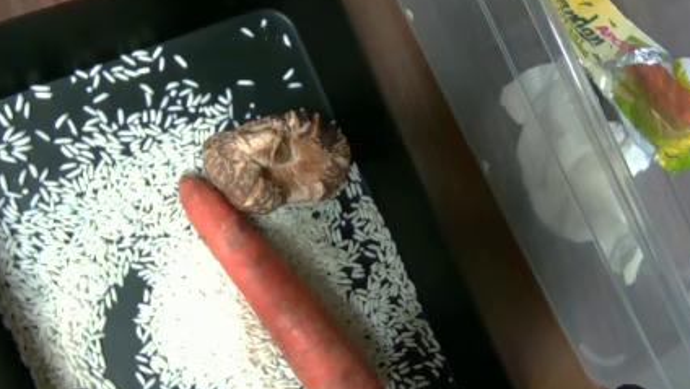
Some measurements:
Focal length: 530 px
From the lens, the spot at (217, 254) is about 22.3 cm away.
From the camera's viewpoint, the closer of the spot at (604, 77) and the spot at (677, 313) is the spot at (677, 313).
Along the camera's viewing axis, the spot at (599, 62) is 26.9 cm out.
As far as I can tell, the spot at (295, 384) is 24.2 cm from the camera.
The spot at (549, 223) sits 24.7 cm from the camera.
Relative to the camera, the spot at (461, 114) sits at a depth of 27.5 cm.
